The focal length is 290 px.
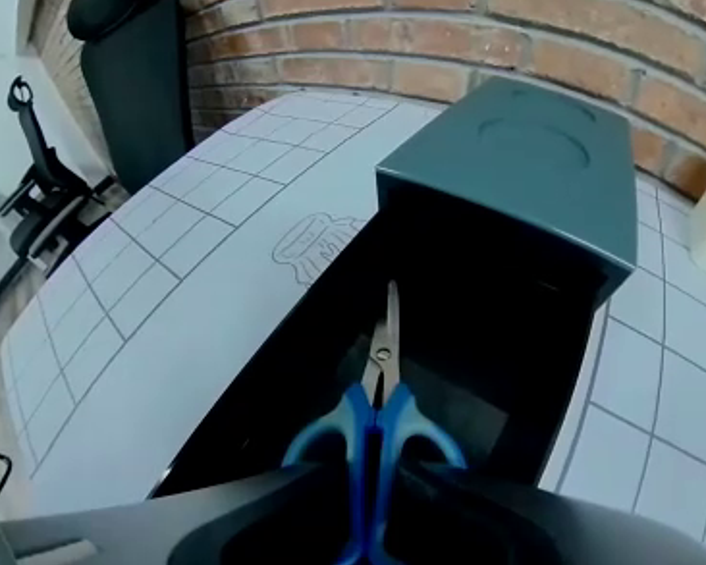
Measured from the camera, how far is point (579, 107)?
0.21 metres

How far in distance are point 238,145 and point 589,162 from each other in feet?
1.27

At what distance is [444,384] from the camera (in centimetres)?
14.9

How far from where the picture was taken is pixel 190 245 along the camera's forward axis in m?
0.26

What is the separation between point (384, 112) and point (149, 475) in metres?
0.45

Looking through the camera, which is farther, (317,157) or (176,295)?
(317,157)

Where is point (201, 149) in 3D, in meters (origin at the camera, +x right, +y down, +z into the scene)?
(-0.216, -0.194, 0.386)

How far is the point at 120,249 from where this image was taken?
0.911 feet

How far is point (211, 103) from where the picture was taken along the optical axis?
64.8cm

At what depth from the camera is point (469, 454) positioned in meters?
0.12

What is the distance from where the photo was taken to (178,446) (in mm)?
148

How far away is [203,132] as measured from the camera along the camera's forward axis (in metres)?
0.76

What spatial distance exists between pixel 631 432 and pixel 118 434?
329 millimetres

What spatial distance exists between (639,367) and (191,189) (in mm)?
446

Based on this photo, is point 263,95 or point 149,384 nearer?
point 149,384

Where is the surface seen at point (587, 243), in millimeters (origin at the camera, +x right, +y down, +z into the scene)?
(109, -21, 114)

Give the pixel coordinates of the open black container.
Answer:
(523, 315)

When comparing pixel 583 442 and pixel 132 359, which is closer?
pixel 583 442
